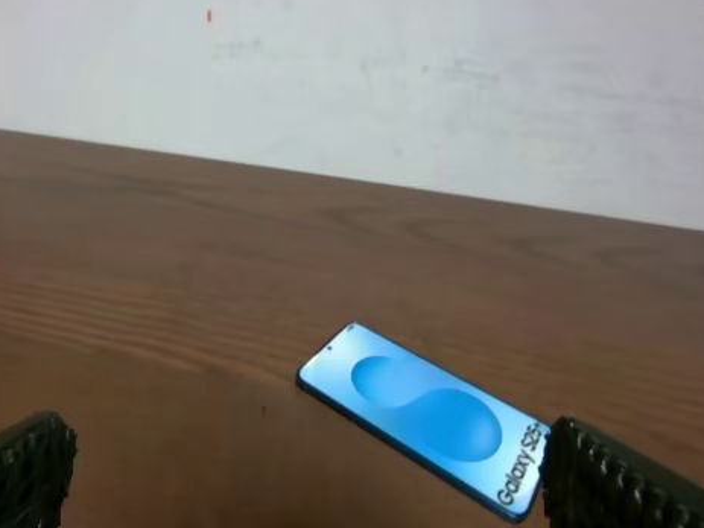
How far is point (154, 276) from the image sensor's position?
402 mm

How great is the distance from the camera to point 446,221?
21.89 inches

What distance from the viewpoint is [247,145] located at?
0.60 meters

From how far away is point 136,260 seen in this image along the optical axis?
0.42 m

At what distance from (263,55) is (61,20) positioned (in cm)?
23.4

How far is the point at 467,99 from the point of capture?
1.829 ft

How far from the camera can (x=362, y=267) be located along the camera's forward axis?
458 mm

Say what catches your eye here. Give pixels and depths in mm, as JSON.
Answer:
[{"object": "phone", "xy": [438, 419], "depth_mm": 315}, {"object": "pale wall", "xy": [431, 84], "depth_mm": 551}]

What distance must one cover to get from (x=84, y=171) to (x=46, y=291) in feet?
0.74

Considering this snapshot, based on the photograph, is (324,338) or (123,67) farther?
(123,67)

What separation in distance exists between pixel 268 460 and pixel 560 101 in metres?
0.48

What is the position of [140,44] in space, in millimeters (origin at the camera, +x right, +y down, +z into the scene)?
(-241, -249, 542)

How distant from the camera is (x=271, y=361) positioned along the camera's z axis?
0.34 m

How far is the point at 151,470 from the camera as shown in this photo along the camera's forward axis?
0.26m

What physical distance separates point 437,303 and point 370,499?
0.643ft

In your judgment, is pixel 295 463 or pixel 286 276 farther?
pixel 286 276

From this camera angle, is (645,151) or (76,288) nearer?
(76,288)

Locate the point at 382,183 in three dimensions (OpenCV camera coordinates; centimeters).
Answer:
(3.6, -9.9, 61.7)
